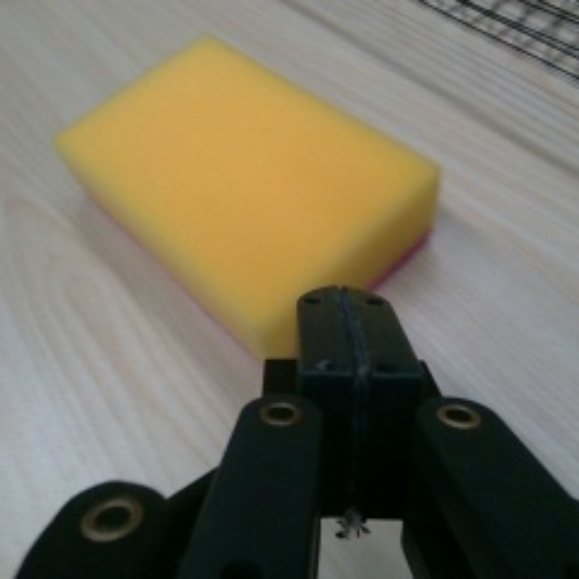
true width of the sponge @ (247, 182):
2.7 inches.
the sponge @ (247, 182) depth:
5.8 inches.
